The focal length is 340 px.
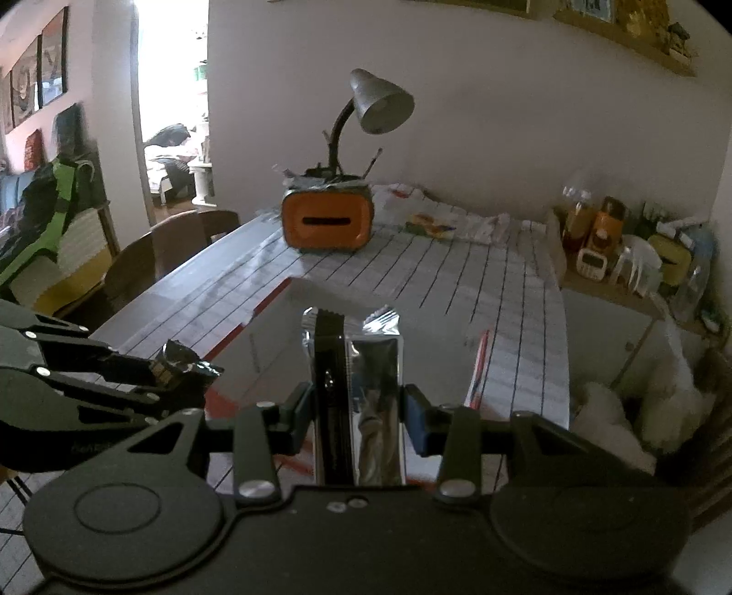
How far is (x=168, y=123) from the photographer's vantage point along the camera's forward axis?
277.9 centimetres

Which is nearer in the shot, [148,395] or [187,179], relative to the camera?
[148,395]

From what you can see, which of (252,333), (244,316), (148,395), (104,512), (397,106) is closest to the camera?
(104,512)

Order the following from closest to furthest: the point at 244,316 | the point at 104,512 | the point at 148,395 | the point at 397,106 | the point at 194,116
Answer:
the point at 104,512
the point at 148,395
the point at 244,316
the point at 397,106
the point at 194,116

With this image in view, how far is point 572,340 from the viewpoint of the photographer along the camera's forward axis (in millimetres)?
712

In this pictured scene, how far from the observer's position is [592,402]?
641 mm

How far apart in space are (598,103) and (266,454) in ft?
3.531

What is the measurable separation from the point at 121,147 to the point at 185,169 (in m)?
1.467

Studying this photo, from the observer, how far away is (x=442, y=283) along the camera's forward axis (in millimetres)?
663

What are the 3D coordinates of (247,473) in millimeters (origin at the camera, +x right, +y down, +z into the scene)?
(-22, 32, 60)

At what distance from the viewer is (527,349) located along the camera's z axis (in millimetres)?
515

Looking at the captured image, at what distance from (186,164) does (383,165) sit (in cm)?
289.8

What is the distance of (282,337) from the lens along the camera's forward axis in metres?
0.485

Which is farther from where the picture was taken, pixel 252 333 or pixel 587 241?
pixel 587 241

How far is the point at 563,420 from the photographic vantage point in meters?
0.399

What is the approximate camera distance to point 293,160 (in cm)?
109.5

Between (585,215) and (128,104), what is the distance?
7.870ft

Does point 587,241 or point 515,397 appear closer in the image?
point 515,397

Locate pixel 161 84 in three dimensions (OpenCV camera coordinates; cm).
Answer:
(-171.1, -195.4, 208.4)

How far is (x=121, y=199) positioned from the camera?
1.699 meters

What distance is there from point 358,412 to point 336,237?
0.606 m

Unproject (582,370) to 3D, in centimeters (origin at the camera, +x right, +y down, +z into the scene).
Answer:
(58.4, 15.4, 74.4)

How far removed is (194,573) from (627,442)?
35.38 inches
